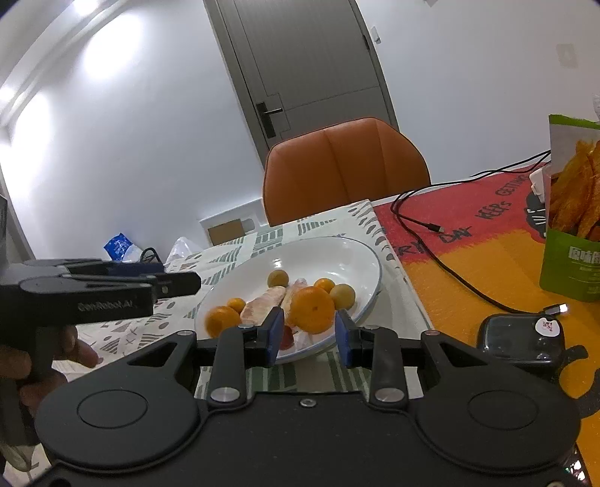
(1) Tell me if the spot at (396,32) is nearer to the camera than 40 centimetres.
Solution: no
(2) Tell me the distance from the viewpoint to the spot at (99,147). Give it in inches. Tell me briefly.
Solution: The z-distance from the camera to the spot at (99,147) is 61.1 inches.
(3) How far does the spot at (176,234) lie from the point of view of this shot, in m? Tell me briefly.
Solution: Relative to the camera, the spot at (176,234) sits at a depth of 1.857 metres.
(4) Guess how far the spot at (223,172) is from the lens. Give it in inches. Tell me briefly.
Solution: Seen from the camera, the spot at (223,172) lies at a depth of 66.8 inches.
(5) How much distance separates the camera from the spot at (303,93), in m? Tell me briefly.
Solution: Measured from the camera, the spot at (303,93) is 1.509 metres away.
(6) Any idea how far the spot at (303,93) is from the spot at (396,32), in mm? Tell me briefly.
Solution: From the spot at (303,93) to the spot at (396,32) it is 687 millimetres.
